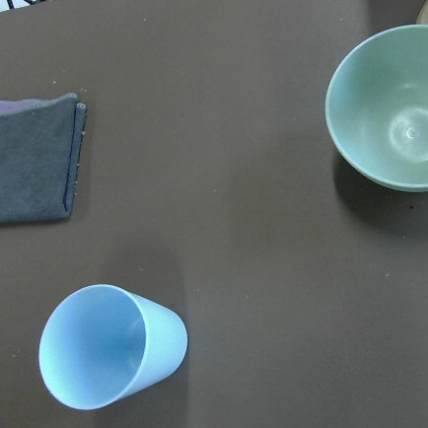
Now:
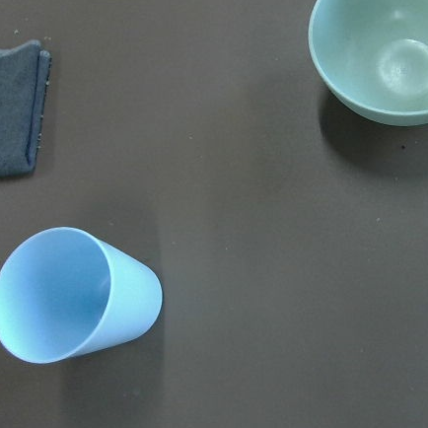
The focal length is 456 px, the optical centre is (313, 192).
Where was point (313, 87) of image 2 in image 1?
[328, 146]
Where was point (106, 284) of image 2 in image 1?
[136, 326]
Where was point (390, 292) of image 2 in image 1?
[396, 344]
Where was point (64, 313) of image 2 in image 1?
[99, 356]
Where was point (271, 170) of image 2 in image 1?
[289, 224]
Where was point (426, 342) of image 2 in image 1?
out of view
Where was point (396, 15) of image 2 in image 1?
[407, 85]
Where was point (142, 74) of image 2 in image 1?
[171, 128]
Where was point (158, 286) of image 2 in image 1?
[183, 330]
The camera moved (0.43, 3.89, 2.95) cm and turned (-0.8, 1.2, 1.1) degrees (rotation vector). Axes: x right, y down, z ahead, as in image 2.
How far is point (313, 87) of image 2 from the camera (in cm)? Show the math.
Same point in image 1: (328, 146)
Lens distortion: small
Without the rotation = (328, 146) rotated by (0.8, -1.2, -1.1) degrees = (318, 139)
Parallax in y = 139 − 87 = 52 px
Pixels from centre = 139 − 192 = -53 px
Depth = (focal length × move down − pixels from centre × move ahead) ÷ parallax = (456 × 3.89 − (-53) × 2.95) ÷ 52 = (1773.84 − (-156.35)) ÷ 52 = 1930.19 ÷ 52 = 37.1 cm
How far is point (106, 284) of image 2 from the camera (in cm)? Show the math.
Same point in image 1: (136, 326)
Lens distortion: small
Without the rotation = (136, 326) rotated by (0.8, -1.2, -1.1) degrees = (128, 324)
Parallax in y = 324 − 284 = 40 px
Pixels from centre = 324 − 192 = 132 px
Depth = (focal length × move down − pixels from centre × move ahead) ÷ parallax = (456 × 3.89 − 132 × 2.95) ÷ 40 = (1773.84 − 389.4) ÷ 40 = 1384.44 ÷ 40 = 34.6 cm
